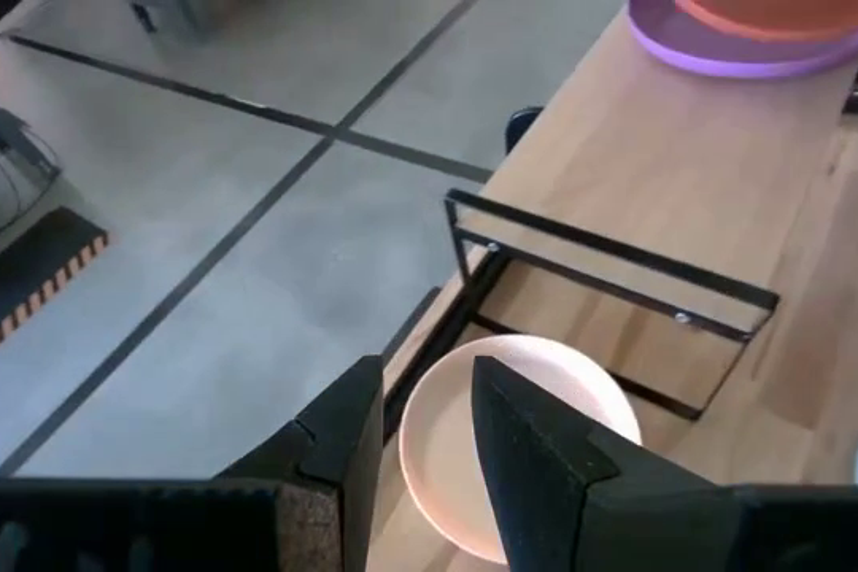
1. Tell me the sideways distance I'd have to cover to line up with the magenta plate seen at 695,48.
Right 24.1cm
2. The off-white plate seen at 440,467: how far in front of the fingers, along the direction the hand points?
25.6cm
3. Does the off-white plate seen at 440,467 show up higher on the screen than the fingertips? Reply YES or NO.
NO
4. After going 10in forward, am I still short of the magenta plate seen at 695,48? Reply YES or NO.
YES
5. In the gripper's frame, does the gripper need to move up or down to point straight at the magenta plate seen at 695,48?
Up
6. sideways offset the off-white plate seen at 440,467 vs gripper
Right 3.4cm
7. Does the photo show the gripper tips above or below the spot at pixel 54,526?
Above
